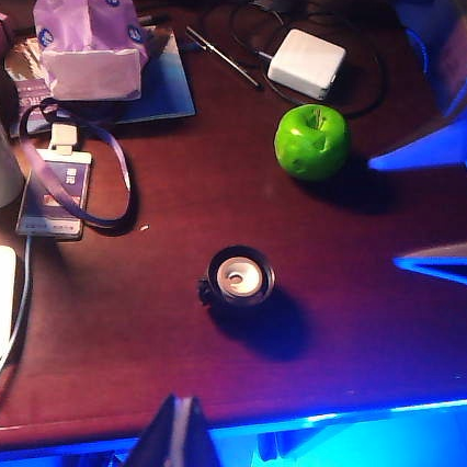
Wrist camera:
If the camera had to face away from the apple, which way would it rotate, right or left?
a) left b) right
a

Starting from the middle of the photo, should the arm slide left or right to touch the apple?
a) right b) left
a

